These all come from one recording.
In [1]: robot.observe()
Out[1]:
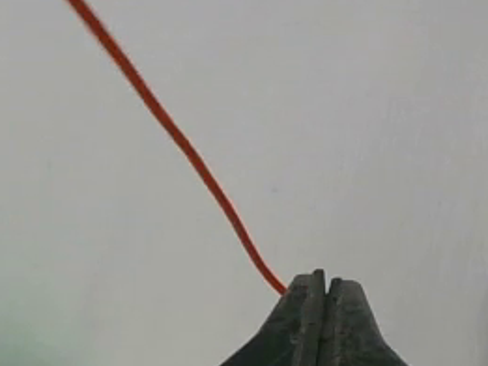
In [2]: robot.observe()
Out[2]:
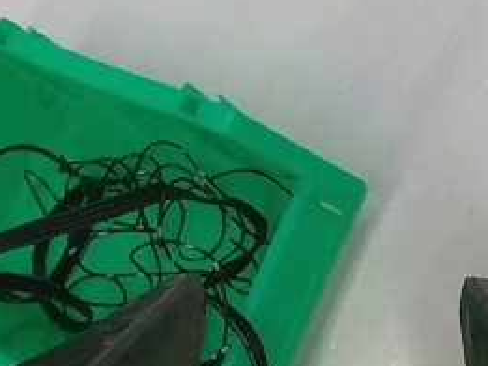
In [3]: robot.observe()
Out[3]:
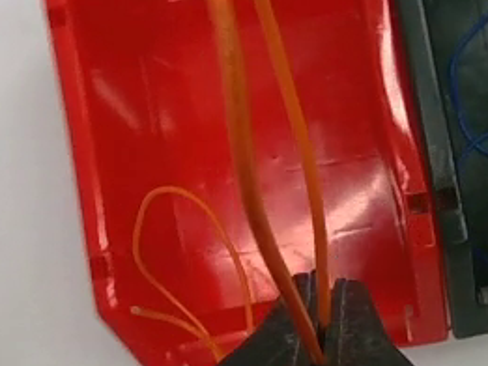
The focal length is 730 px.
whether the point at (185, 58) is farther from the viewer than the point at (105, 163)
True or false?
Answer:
true
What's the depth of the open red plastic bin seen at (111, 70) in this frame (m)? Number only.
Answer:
0.286
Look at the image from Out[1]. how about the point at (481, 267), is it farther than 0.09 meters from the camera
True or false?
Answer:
true
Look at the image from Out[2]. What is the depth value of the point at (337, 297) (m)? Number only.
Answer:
0.307
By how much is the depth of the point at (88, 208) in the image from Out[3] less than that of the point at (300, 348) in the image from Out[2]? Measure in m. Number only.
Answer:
0.047
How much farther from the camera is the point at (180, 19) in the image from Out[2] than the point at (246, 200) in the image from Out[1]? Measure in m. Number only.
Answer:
0.088
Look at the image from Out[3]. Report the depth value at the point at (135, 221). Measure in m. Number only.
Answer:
0.283
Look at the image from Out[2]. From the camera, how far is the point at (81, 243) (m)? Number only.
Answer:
0.346
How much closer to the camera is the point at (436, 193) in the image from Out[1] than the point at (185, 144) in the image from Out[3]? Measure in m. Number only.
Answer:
0.085
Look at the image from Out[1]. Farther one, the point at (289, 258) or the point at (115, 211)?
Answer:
point at (115, 211)
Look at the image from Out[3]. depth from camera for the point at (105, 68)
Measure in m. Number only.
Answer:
0.281
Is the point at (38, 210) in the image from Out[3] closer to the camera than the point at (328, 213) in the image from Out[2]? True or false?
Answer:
false
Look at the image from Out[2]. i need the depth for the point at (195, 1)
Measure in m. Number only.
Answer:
0.366
